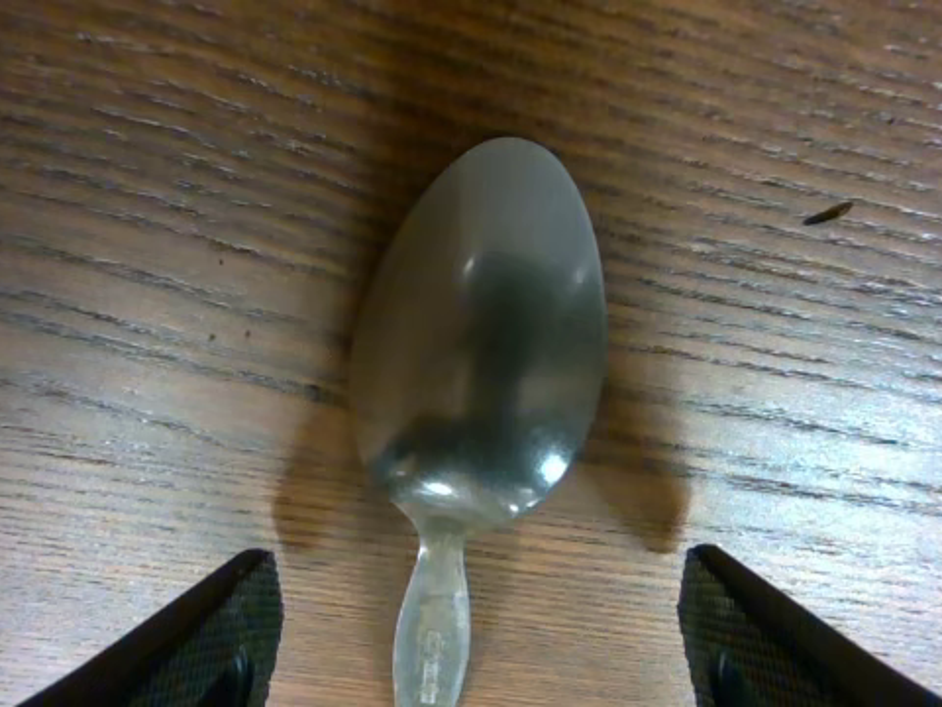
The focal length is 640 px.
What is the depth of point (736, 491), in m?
0.10
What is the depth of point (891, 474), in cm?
9.3
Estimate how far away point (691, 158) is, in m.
0.07
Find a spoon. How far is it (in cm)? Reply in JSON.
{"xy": [479, 326], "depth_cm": 7.0}
